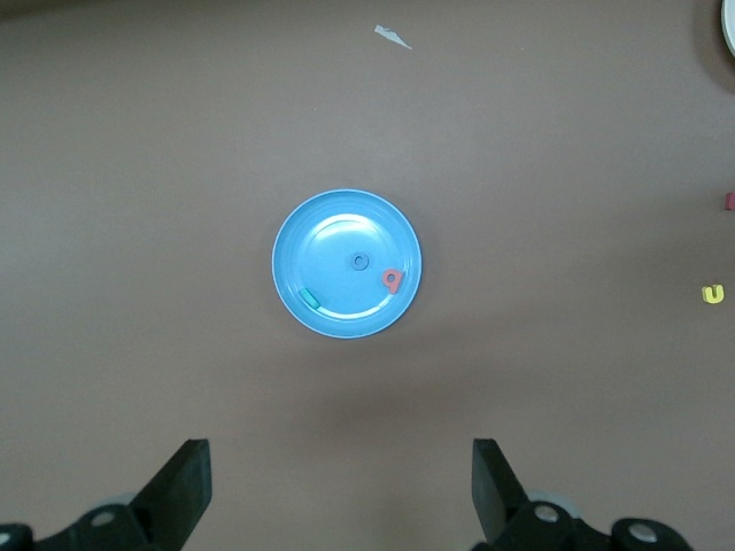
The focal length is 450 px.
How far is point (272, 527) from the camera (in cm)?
64.8
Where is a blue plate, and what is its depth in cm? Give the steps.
Location: (346, 249)
Edge pixels: (346, 189), (346, 338)
Size in the image = 338 - 189 = 149 px
True size ≈ 19.7 cm
Depth = focal length × true size / size in the image = 450 × 19.7 / 149 = 59.5 cm
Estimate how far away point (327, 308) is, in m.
0.609
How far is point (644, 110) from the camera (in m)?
0.580
